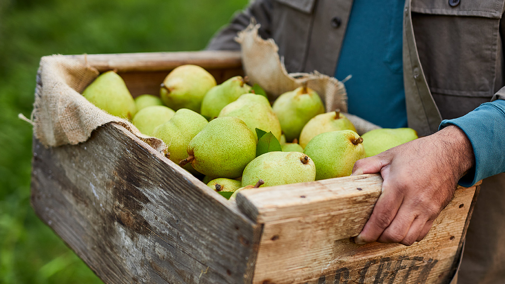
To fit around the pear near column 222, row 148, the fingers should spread 7 cm.
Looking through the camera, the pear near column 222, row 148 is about 68 cm away.
